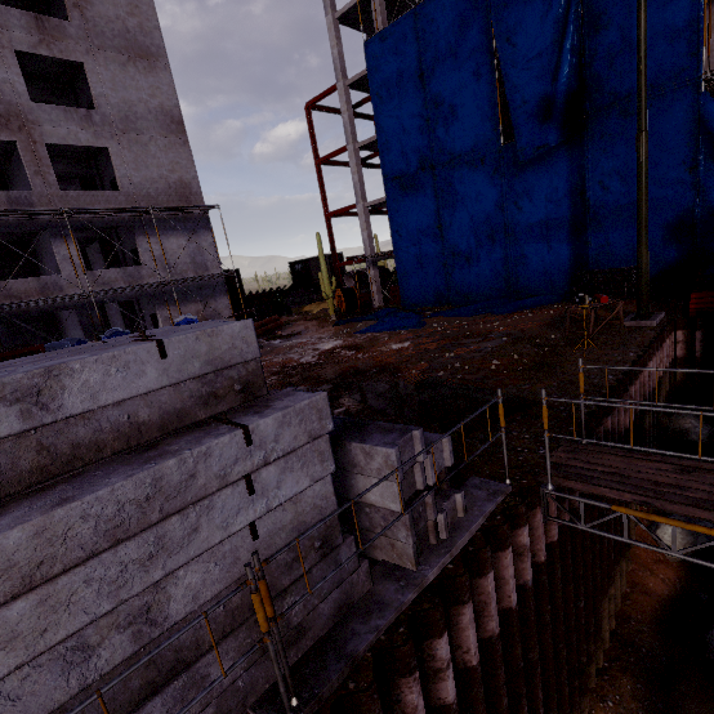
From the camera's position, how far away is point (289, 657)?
11.7 feet

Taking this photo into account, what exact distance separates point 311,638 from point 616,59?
23.0 meters

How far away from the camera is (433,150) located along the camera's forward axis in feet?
78.6

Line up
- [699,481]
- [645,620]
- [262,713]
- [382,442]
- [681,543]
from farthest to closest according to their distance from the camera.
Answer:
[681,543], [645,620], [699,481], [382,442], [262,713]

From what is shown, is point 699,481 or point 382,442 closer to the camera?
point 382,442

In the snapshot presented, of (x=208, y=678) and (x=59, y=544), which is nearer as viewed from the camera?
(x=59, y=544)

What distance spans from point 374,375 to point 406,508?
8.74 metres

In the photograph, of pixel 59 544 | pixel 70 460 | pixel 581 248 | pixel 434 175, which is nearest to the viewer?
pixel 59 544

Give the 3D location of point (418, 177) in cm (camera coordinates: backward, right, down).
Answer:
(-2510, 371, -1074)

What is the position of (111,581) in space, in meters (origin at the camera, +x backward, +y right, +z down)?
(-2.58, -1.54, 1.42)

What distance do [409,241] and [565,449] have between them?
22.2 metres

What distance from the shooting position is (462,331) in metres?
17.3

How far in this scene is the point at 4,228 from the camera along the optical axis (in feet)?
65.8

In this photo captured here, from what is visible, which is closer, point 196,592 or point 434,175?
point 196,592

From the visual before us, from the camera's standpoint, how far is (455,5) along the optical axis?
21143 mm

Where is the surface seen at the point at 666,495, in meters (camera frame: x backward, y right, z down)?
(-4.86, 3.78, 1.69)

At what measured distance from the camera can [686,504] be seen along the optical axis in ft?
15.3

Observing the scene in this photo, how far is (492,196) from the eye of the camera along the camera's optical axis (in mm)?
22247

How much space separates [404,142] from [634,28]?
11842mm

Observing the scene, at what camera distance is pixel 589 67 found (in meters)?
17.9

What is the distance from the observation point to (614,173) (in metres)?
18.2

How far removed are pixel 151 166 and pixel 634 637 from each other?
29421mm

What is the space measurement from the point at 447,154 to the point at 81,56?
1966 centimetres
